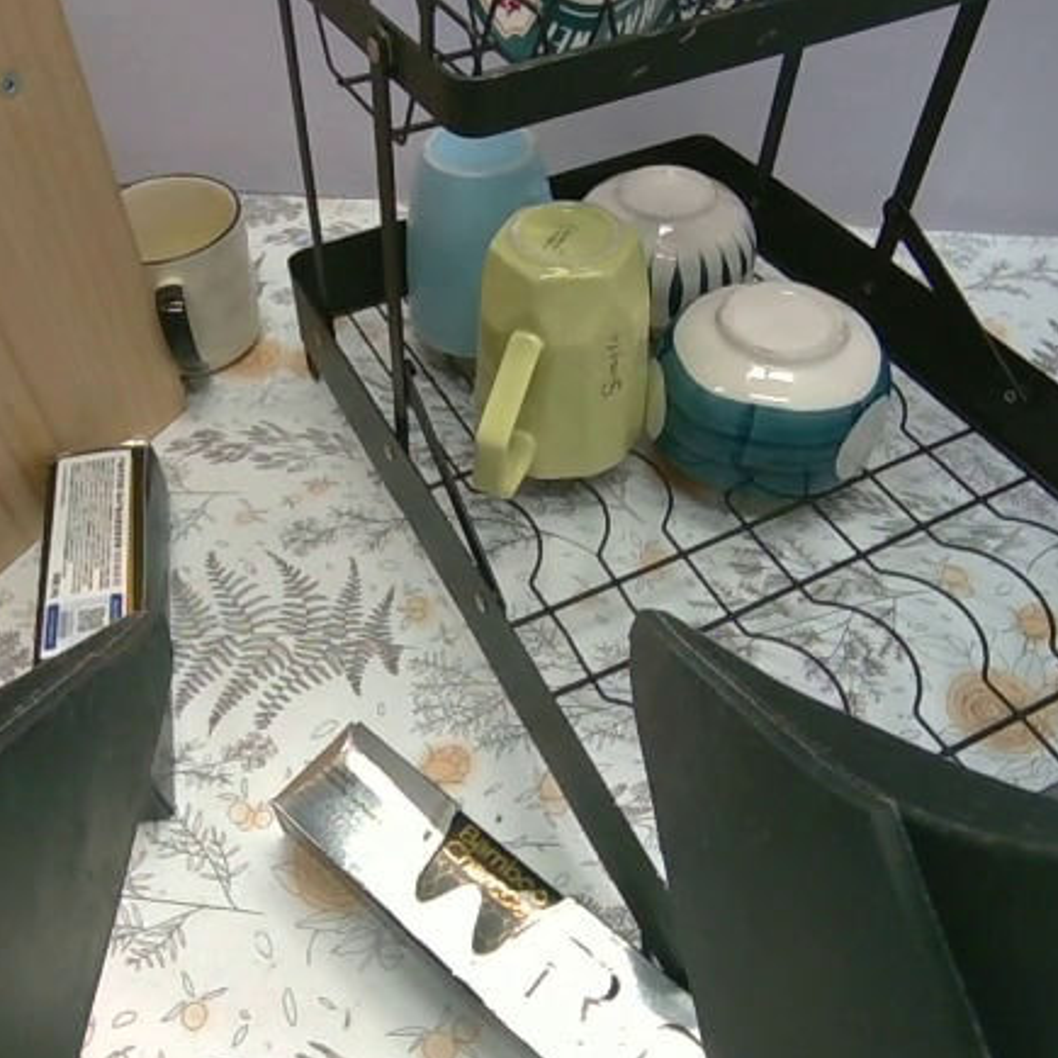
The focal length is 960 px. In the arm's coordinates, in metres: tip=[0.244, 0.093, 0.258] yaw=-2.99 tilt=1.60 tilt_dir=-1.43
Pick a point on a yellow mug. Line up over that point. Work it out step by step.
Yellow mug: at (567, 380)
Where the gripper would land: (455, 1032)
Offset right in the image ≈ 0.060 m
Offset up in the image ≈ 0.235 m
Image right, in the arm's axes = (cos(yaw), sin(yaw)) = (cos(-2.99), sin(-2.99)) = (-0.989, -0.151)
Image up, in the arm's axes = (-sin(yaw), cos(yaw)) = (0.151, -0.989)
Move = offset right · image right + offset up · image up = 0.060 · (-0.989, -0.151) + 0.235 · (0.151, -0.989) = (-0.024, -0.241) m
Target = tip + move = (0.244, 0.093) + (-0.024, -0.241) = (0.220, -0.148) m
Distance to move = √((-0.024)² + (-0.241)²) = 0.242 m
Already lined up (within 0.02 m)? 0.242 ≥ 0.02, so no
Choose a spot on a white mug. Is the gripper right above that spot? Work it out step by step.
White mug: at (190, 232)
Where the gripper would land: (455, 1032)
Offset right in the image ≈ -0.132 m
Offset up in the image ≈ 0.391 m
Image right, in the arm's axes = (cos(yaw), sin(yaw)) = (cos(-2.99), sin(-2.99)) = (-0.989, -0.151)
Image up, in the arm's axes = (-sin(yaw), cos(yaw)) = (0.151, -0.989)
Move = offset right · image right + offset up · image up = -0.132 · (-0.989, -0.151) + 0.391 · (0.151, -0.989) = (0.190, -0.367) m
Target = tip + move = (0.244, 0.093) + (0.190, -0.367) = (0.434, -0.274) m
Distance to move = √(0.190² + (-0.367)²) = 0.413 m
Lined up (within 0.02 m)? 0.413 ≥ 0.02, so no
